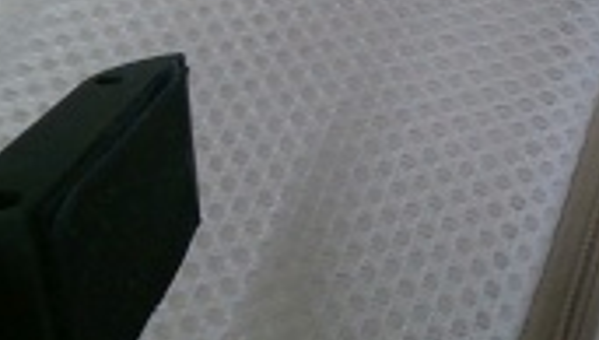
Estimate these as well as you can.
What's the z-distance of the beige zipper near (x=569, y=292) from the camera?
Around 12.7 cm.
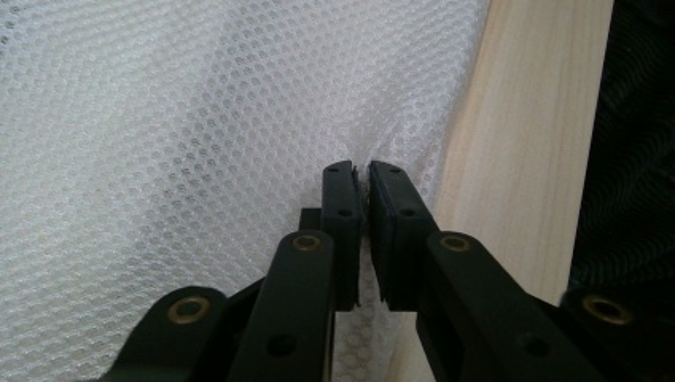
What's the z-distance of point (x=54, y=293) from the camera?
Around 10.5 cm.
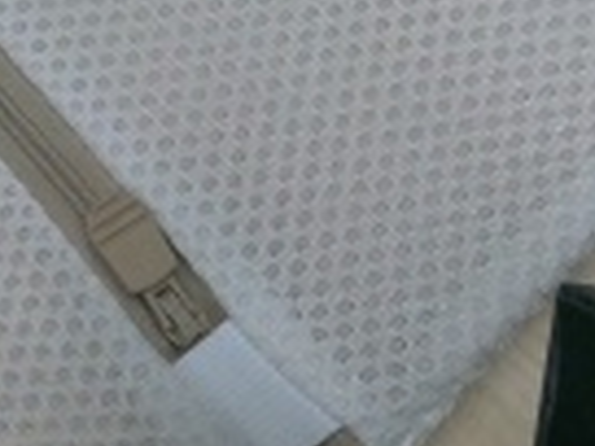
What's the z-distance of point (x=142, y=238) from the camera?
Around 15.8 cm.
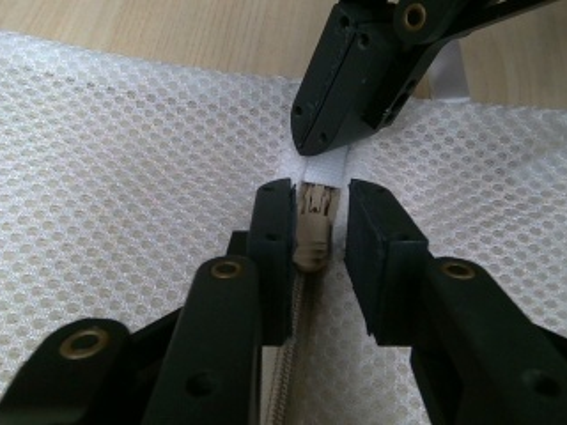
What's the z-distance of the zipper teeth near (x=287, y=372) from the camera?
Around 9.9 cm.
